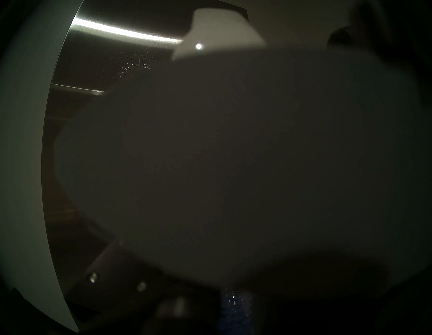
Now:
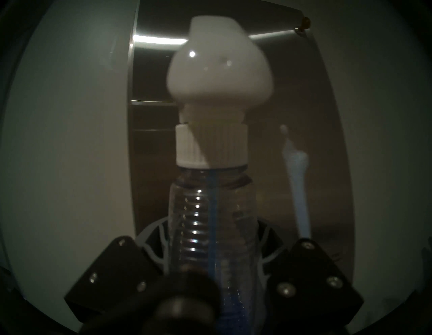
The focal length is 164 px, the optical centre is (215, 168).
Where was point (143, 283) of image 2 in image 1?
on the gripper
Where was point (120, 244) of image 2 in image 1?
on the gripper
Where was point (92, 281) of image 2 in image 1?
on the gripper
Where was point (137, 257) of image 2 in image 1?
on the gripper
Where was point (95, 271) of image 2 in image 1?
on the gripper
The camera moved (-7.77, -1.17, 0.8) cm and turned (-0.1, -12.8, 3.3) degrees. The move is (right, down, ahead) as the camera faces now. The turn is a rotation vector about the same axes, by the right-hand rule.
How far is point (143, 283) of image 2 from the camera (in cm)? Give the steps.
In image 1: it moves with the camera, so can't triangulate
Depth by eye ≈ 5.4 cm
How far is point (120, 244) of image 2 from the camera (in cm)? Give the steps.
In image 1: it moves with the camera, so can't triangulate
Depth by eye ≈ 7.3 cm
